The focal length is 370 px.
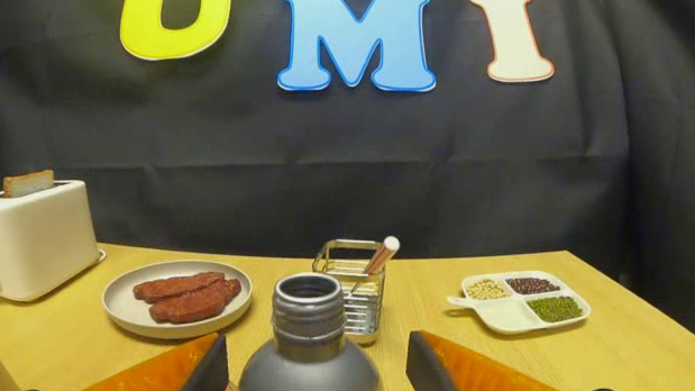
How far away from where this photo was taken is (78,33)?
653 mm

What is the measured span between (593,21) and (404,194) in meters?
0.742

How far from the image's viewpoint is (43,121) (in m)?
0.689

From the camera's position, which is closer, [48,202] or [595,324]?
[595,324]

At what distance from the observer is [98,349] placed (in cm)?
28.9

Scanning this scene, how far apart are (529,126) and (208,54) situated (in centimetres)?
71.8

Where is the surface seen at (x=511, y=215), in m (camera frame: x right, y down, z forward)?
(0.355, 0.048, 0.740)

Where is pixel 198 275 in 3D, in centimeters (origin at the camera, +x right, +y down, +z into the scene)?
(-20.5, 12.8, 46.8)

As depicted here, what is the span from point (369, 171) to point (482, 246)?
1.006ft

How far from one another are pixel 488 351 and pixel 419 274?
0.731 feet

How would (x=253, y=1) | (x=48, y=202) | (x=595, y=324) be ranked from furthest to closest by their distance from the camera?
(x=253, y=1) > (x=48, y=202) > (x=595, y=324)

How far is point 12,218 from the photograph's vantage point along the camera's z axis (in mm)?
339

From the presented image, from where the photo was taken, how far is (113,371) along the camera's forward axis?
26.1cm

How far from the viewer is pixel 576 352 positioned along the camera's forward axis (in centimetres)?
30.1

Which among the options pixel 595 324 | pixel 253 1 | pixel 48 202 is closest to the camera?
pixel 595 324

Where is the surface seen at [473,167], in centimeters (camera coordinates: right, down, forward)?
(26.5, -6.6, 74.1)

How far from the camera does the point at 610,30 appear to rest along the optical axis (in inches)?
26.96

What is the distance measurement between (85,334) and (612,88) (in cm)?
113.5

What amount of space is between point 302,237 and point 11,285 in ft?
1.845

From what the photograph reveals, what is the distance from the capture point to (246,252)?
2.474ft

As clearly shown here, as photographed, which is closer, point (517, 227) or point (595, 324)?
point (595, 324)

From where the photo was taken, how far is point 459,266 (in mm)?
574

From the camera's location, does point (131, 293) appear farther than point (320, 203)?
No
